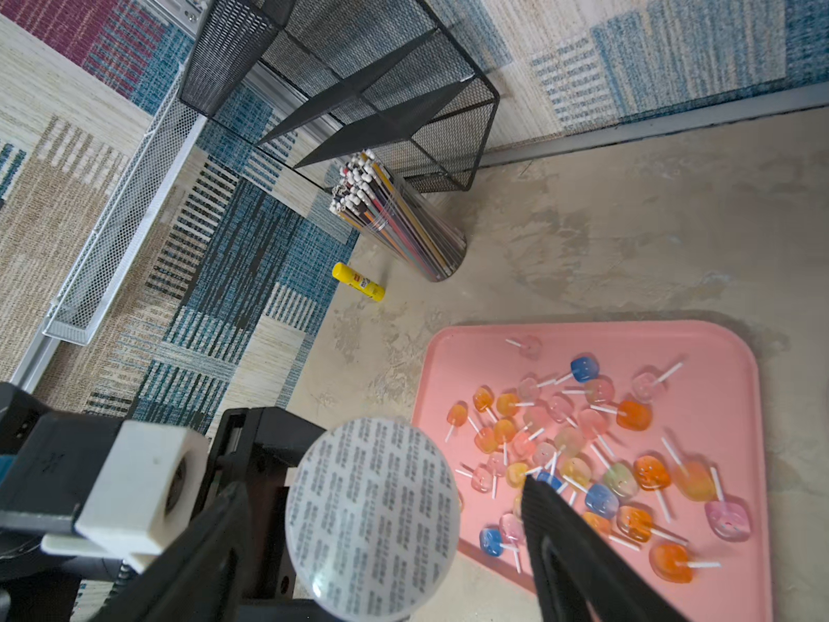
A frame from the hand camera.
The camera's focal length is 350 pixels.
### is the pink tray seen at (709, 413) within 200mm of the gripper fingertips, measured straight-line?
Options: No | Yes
No

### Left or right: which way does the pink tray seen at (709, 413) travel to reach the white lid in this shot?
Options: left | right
left

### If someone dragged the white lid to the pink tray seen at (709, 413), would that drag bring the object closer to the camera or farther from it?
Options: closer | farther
farther

